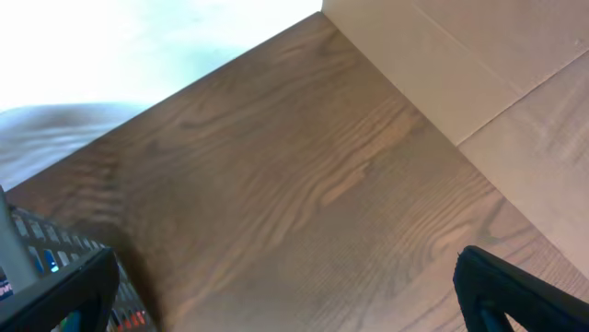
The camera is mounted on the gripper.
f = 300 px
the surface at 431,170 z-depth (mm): 552
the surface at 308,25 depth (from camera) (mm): 657
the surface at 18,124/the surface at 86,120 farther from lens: surface at 86,120
